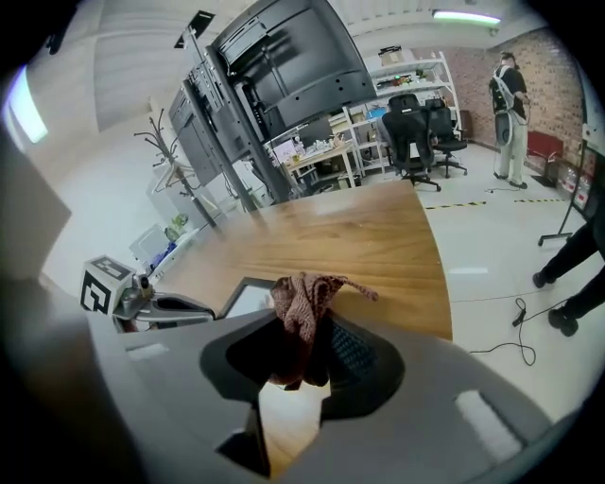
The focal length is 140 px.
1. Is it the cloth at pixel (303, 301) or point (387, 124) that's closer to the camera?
In this photo, of the cloth at pixel (303, 301) and point (387, 124), the one closer to the camera is the cloth at pixel (303, 301).
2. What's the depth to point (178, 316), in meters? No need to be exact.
Along the camera's viewing axis, point (178, 316) is 0.13 meters out.
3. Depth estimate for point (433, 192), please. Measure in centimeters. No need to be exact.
The distance between the lens and point (433, 192) is 136 centimeters.
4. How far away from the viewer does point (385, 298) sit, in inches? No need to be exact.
In this image, the depth of point (385, 298) is roughly 5 inches.
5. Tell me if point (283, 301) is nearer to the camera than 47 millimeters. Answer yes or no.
No.
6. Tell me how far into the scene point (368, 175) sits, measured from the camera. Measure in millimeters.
The distance from the camera to point (368, 175) is 2589 millimeters.
